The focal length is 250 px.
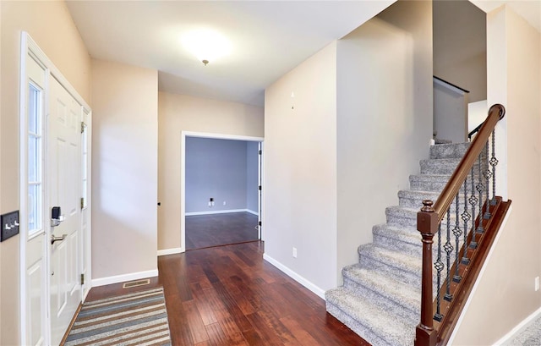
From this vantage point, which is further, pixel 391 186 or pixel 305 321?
pixel 391 186

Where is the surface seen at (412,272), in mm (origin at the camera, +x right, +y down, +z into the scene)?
(1267, 892, 2238)

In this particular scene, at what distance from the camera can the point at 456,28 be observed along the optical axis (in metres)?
4.65

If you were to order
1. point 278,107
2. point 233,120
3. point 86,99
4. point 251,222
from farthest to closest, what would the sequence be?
1. point 251,222
2. point 233,120
3. point 278,107
4. point 86,99

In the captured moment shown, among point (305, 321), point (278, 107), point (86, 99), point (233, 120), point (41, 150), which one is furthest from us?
point (233, 120)

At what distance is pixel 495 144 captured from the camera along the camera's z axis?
2.01m

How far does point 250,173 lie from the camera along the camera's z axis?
8.67 m

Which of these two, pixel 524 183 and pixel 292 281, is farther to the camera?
pixel 292 281

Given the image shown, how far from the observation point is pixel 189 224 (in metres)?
6.54

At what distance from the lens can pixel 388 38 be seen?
117 inches

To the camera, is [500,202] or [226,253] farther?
[226,253]

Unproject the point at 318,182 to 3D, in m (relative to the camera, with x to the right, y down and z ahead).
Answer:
(0.55, 0.11, 2.88)

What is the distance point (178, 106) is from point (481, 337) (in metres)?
4.69

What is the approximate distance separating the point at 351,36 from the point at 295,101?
96 centimetres

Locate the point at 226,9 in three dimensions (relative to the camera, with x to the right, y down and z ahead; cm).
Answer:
(-38, -139, 212)

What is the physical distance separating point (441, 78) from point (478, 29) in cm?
89

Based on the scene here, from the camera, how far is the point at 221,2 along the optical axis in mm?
2045

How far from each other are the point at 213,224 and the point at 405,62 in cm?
540

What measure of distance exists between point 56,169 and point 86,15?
1.39 metres

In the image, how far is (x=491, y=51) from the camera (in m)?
2.04

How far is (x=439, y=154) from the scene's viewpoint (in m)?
3.23

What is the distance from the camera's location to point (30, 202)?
1.53 m

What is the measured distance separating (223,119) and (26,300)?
3.80 m
